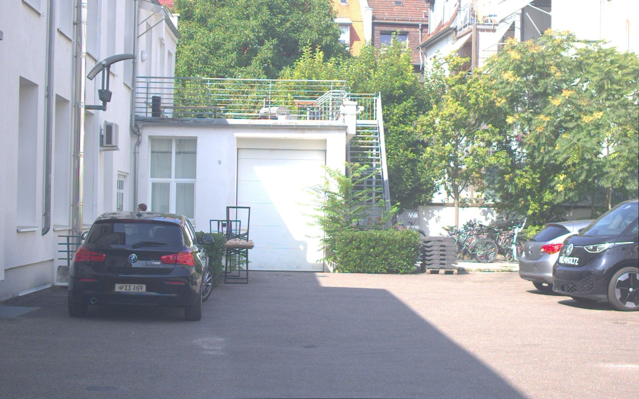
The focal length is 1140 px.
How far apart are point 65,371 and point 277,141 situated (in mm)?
21584

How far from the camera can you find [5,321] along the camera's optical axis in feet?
46.2

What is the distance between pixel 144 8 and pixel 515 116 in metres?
13.5

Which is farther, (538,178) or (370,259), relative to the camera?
(538,178)

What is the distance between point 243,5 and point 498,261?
33.5m

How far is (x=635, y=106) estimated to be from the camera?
119 feet

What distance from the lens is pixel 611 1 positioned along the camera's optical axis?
149 feet

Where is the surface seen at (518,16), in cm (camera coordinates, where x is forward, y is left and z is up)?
(5475, -967, 855)

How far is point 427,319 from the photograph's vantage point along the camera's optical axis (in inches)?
637

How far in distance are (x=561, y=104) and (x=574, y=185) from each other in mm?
2699

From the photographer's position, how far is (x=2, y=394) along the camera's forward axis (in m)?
8.81

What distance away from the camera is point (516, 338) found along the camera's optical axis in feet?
45.5

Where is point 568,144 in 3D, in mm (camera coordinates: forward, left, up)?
(36518, -8049, 1609)

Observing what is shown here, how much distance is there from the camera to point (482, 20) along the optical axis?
57.4 meters

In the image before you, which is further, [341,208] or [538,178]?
[538,178]

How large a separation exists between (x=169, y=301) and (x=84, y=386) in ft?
17.3

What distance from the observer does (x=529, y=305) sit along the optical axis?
1911 centimetres

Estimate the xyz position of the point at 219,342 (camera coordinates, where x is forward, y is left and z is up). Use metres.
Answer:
(13.22, 1.14, -1.70)

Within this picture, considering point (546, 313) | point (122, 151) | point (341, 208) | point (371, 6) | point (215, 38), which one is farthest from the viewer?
point (371, 6)

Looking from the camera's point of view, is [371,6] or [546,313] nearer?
[546,313]

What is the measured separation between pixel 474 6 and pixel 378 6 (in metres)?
16.5

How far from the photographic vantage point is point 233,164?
30751 mm

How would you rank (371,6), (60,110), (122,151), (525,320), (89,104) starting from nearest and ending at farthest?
(525,320) → (60,110) → (89,104) → (122,151) → (371,6)
